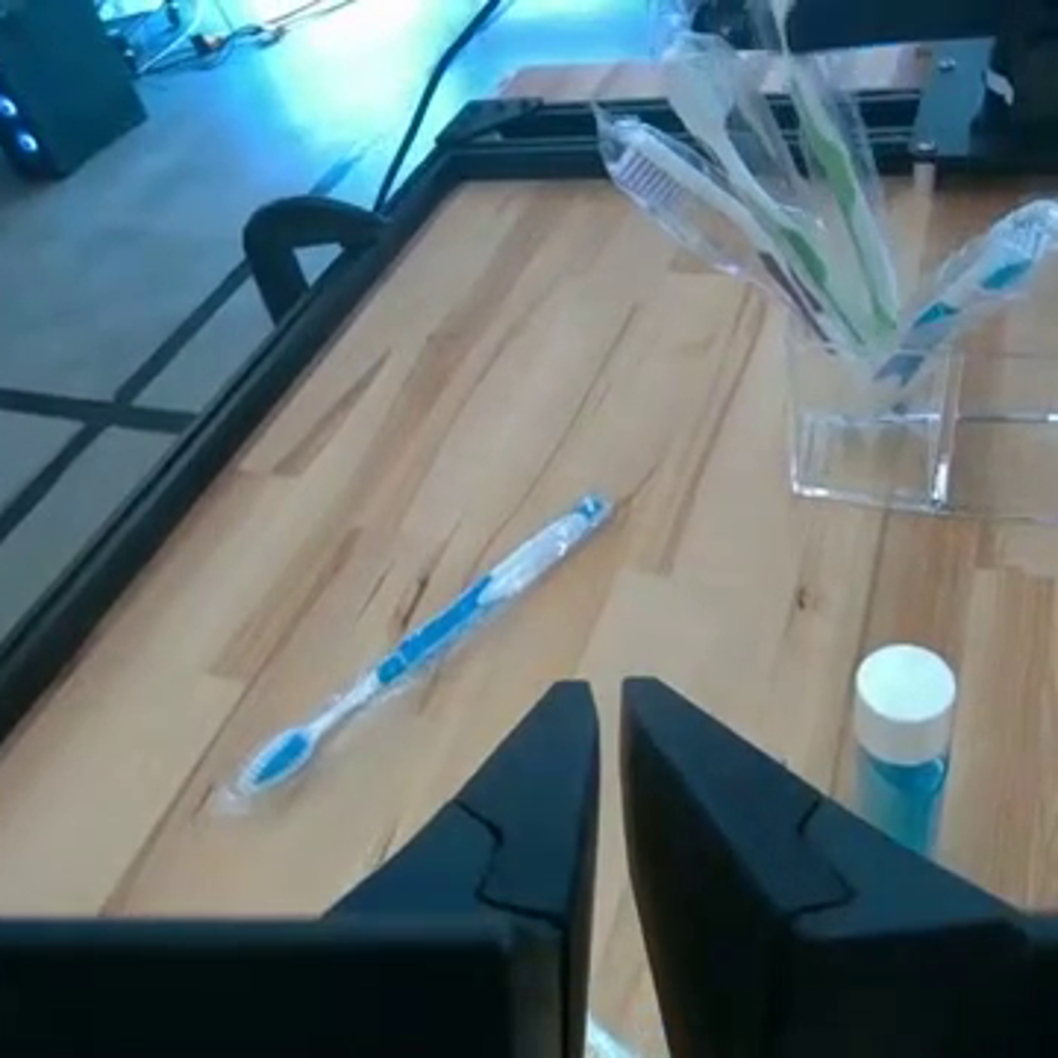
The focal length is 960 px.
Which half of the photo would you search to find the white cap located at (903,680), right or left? right
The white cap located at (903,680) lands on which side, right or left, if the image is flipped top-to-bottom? right
